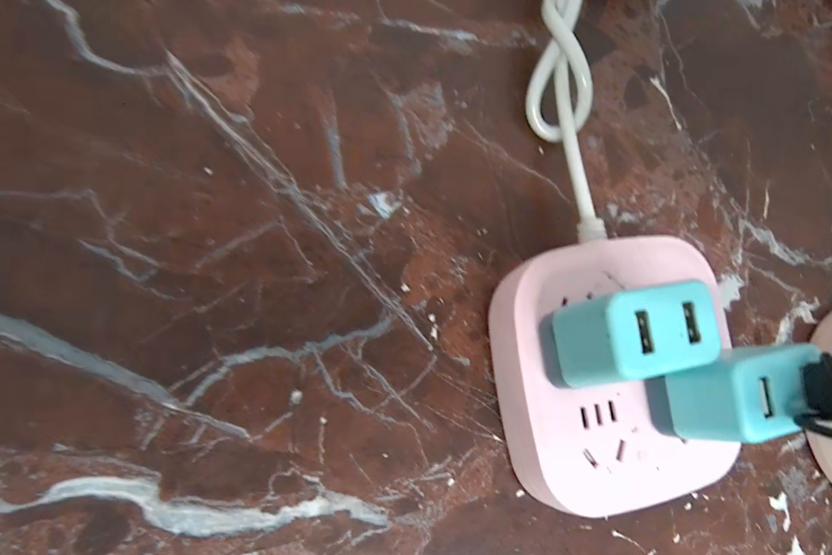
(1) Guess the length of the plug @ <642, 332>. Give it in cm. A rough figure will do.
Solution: roughly 5 centimeters
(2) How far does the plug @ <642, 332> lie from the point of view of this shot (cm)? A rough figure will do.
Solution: roughly 17 centimeters
